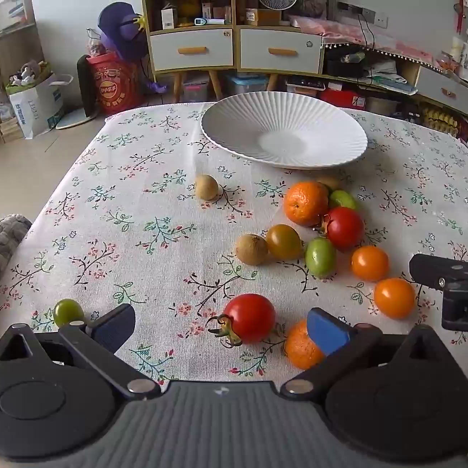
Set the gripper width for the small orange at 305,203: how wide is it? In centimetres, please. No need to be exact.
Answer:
That'd be about 4 cm.
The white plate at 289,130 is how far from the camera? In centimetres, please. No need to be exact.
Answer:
35 cm or so.
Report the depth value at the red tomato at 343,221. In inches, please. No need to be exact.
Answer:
8 in.
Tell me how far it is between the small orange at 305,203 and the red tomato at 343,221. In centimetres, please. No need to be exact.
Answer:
Estimated: 4 cm.
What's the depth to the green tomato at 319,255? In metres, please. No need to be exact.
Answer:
Its depth is about 0.20 m.
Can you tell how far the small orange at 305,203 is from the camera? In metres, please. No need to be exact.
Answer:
0.22 m or so.
